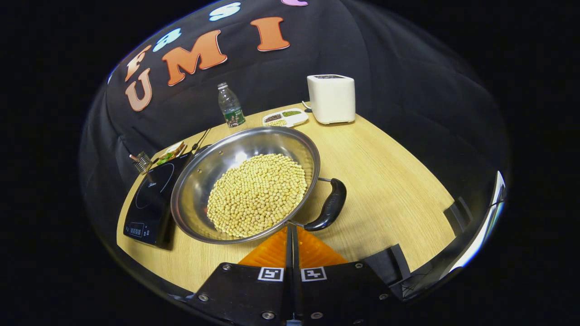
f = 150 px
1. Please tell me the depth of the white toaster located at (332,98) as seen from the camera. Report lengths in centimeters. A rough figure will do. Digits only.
34
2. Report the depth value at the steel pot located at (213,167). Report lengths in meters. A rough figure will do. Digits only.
0.29
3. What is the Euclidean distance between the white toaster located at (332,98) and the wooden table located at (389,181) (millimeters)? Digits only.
278
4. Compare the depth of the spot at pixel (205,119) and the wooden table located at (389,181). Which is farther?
spot at pixel (205,119)
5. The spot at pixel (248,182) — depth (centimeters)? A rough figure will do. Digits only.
26
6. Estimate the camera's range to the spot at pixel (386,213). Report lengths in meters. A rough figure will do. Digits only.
0.17
